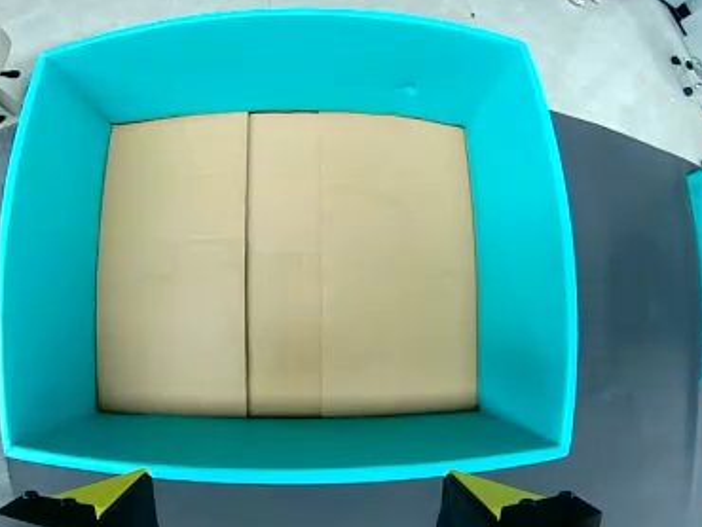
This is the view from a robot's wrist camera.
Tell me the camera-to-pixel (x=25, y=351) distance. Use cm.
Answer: 20.0
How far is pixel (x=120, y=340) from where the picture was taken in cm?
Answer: 31.0
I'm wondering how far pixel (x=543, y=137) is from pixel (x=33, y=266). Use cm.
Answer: 36.6
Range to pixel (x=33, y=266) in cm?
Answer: 21.7
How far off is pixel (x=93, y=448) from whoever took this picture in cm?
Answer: 19.5
